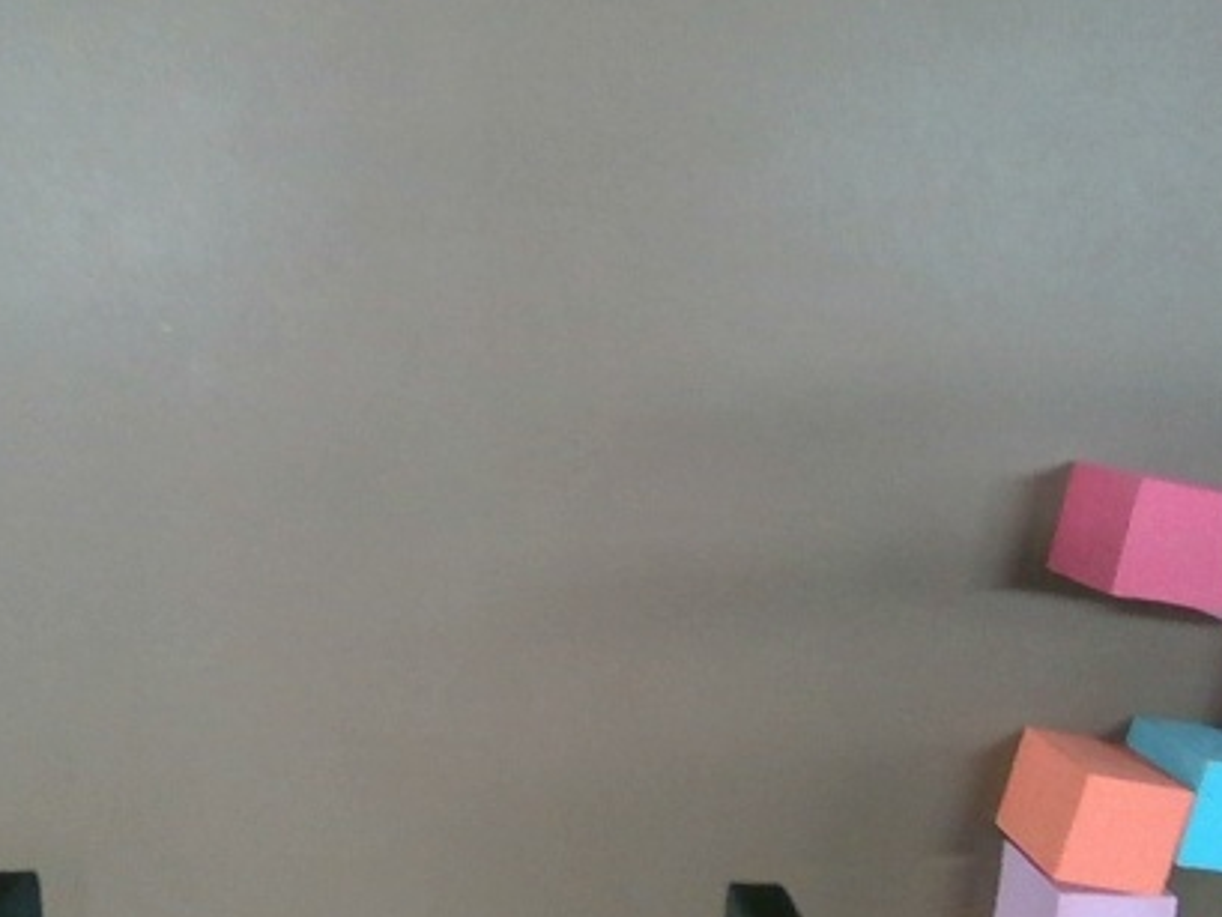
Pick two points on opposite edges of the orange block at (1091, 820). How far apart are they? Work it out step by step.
Physical size ≈ 7.9 cm
Opposite edges: (1071, 885), (1115, 746)
Size in pixels = √((1115 - 1071)² + (885 - 746)²) = 146 px
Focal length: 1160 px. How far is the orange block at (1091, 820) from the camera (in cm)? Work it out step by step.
Depth = focal length · physical size / size in pixels = 1160 · 7.9 / 146 = 62.8 cm
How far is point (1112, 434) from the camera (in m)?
0.609
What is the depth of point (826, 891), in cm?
65.3
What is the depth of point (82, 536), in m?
0.601
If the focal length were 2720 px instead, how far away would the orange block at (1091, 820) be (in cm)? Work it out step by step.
Depth = focal length · physical size / size in pixels = 2720 · 7.9 / 146 = 147.2 cm
